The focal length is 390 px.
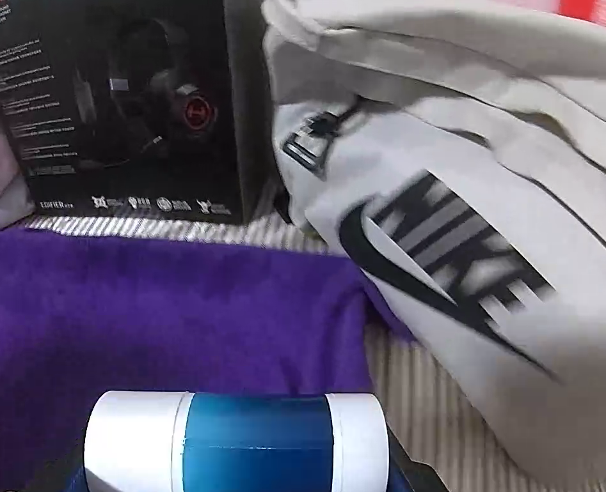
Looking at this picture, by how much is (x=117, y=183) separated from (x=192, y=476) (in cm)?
27.7

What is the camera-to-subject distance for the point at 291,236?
1.015ft

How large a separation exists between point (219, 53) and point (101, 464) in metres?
0.231

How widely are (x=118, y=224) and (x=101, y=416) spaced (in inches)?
10.48

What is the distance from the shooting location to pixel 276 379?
20.5 cm

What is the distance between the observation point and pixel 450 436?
0.191m

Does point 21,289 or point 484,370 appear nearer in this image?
point 484,370

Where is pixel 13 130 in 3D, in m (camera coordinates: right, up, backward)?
(-0.239, 0.114, -0.262)

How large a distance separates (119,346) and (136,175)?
0.465 ft

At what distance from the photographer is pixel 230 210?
0.308 meters

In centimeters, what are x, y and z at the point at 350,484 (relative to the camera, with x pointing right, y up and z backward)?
(1.3, -5.5, -8.0)

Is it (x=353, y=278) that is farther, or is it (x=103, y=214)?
(x=103, y=214)

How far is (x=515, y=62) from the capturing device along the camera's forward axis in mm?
160

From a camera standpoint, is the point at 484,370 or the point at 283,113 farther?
the point at 283,113

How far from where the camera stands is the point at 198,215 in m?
0.313

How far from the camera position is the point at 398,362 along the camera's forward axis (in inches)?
8.94

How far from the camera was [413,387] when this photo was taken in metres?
0.214

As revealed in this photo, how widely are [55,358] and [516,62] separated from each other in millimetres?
314

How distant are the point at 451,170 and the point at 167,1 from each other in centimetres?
18.9

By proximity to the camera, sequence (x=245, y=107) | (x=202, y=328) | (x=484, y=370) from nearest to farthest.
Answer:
(x=484, y=370) → (x=202, y=328) → (x=245, y=107)

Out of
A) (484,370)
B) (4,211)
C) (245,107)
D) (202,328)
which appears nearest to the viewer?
(484,370)

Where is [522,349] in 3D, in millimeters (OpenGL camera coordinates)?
(99, -40, -151)

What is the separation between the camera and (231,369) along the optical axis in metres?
0.210
